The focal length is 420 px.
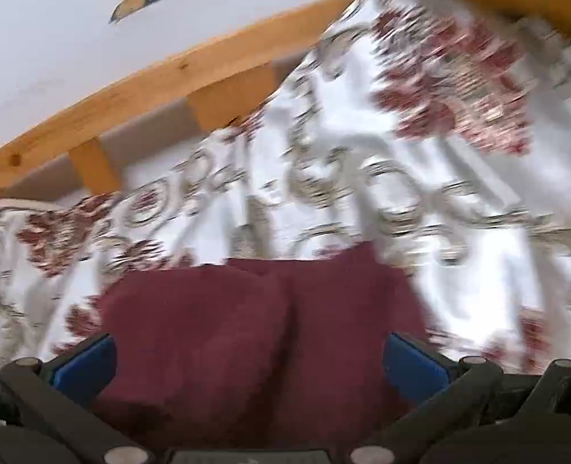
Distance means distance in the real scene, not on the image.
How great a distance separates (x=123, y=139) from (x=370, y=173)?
38.3cm

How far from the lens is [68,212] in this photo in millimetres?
529

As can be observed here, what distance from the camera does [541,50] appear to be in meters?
0.303

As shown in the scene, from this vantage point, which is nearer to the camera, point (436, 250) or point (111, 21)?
point (436, 250)

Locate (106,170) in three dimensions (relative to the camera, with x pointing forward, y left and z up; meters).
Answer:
(0.540, 0.246, 0.087)

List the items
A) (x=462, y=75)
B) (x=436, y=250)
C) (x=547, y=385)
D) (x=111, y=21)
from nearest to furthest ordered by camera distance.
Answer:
(x=547, y=385) < (x=436, y=250) < (x=462, y=75) < (x=111, y=21)

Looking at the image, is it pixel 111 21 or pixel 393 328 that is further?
pixel 111 21

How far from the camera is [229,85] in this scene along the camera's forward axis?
51.1cm

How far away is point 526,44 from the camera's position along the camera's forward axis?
12.19 inches

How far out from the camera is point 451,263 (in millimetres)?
235

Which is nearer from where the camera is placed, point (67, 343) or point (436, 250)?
point (436, 250)

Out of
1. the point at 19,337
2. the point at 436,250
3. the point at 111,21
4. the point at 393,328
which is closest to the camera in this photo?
the point at 393,328

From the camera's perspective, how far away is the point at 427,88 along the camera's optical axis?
1.010 feet

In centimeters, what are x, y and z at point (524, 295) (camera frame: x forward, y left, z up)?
(17.8, -11.7, -3.0)

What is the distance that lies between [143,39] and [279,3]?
0.199 metres

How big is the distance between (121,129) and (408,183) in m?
0.416

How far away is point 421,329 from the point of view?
202 millimetres

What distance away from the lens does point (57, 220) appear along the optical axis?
0.529 m

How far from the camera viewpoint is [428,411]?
7.1 centimetres

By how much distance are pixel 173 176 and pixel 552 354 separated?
0.450 meters

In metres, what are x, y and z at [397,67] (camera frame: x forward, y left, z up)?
(0.335, -0.099, 0.142)

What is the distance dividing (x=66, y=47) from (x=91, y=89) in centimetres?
7.8

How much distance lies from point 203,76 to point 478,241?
1.309ft
